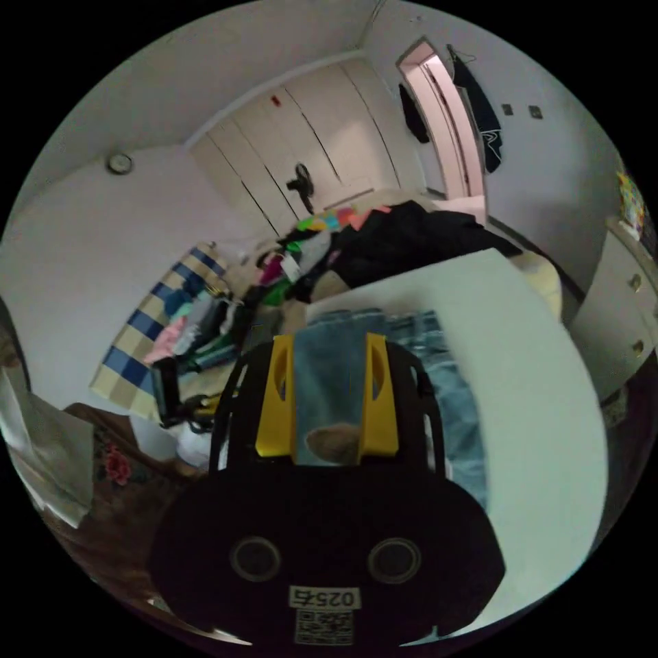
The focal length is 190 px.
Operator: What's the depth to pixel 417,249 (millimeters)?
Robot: 546 millimeters
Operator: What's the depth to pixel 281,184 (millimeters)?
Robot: 2381 millimeters
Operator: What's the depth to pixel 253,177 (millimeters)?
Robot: 2237 millimeters
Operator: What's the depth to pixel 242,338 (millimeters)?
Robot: 759 millimeters
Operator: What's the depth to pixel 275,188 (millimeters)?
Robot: 2412 millimeters
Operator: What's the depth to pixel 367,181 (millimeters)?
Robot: 2407 millimeters
